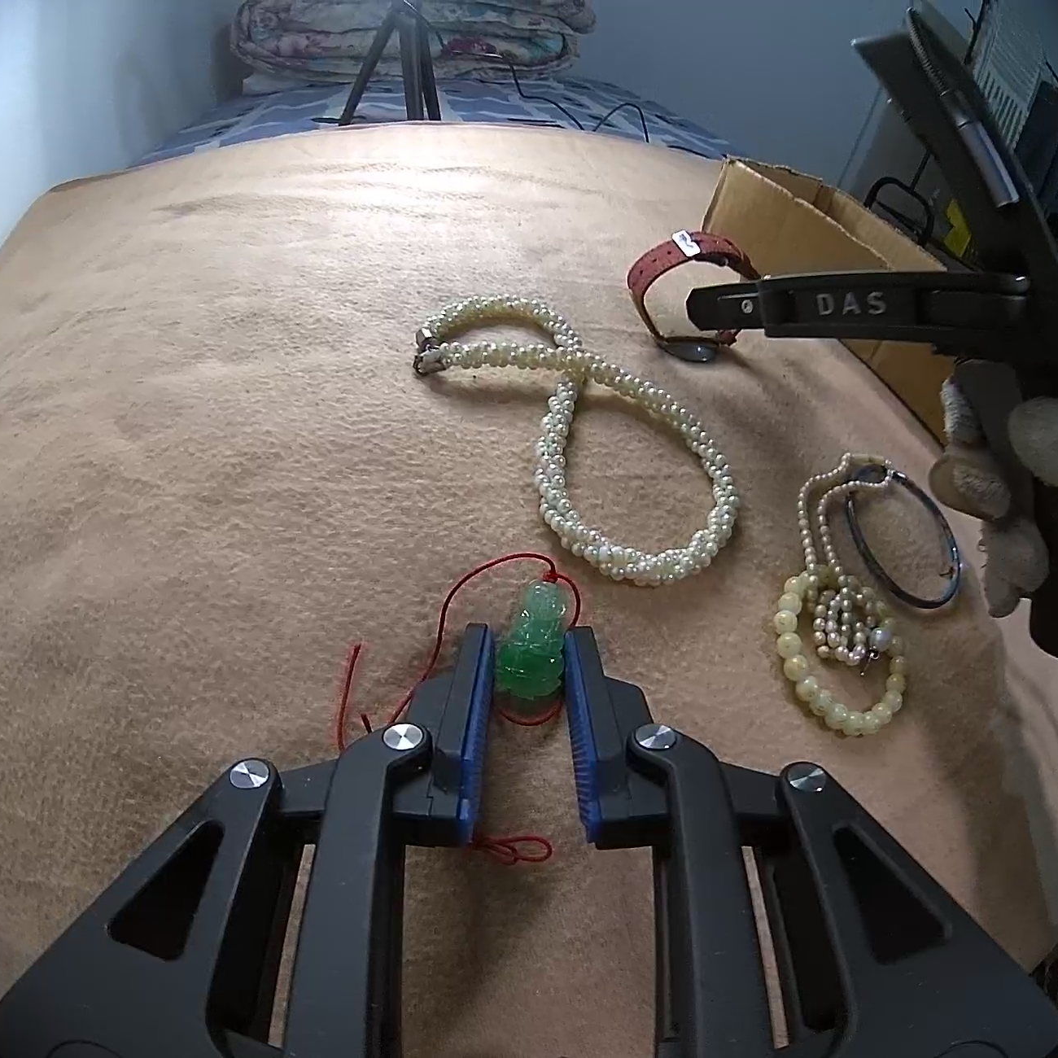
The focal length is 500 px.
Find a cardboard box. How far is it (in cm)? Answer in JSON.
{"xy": [792, 222], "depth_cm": 23.3}
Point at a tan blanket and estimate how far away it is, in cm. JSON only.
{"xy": [168, 468], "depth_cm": 13.7}
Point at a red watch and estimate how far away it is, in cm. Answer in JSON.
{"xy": [684, 247], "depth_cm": 17.5}
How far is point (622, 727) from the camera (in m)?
0.082
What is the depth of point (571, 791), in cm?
10.8
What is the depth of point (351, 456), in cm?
15.1
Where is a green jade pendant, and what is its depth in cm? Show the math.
Position in the image: (530, 655)
Edges: (503, 638), (561, 641)
Apparent size = √((561 - 503)² + (641 - 638)²) = 58 px
Actual size ≈ 1.4 cm
Depth = focal length × actual size / apparent size = 500 × 1.4 / 58 = 12.1 cm
